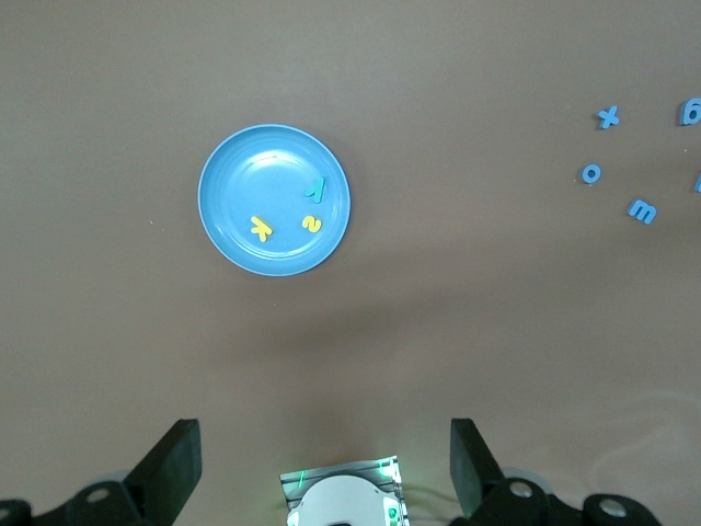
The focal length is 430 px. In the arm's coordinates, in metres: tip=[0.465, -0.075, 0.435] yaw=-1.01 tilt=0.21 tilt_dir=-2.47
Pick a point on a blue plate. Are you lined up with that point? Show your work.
Blue plate: pixel (274, 185)
Spot straight below the gripper: (338, 224)
Offset right in the picture ≈ -0.084 m
Offset up in the picture ≈ 0.051 m
Picture right, in the arm's axes = (cos(yaw), sin(yaw)) = (cos(-1.01), sin(-1.01)) = (0.532, -0.847)
Picture up, in the arm's axes = (-sin(yaw), cos(yaw)) = (0.847, 0.532)
Move = offset right × picture right + offset up × picture up = -0.084 × (0.532, -0.847) + 0.051 × (0.847, 0.532) = (-0.001, 0.098) m
New position = tip + move = (0.465, -0.075) + (-0.001, 0.098) = (0.464, 0.023) m
Length of the move = √((-0.001)² + 0.098²) = 0.098 m
Lined up (within 0.02 m)? 0.098 ≥ 0.02, so no
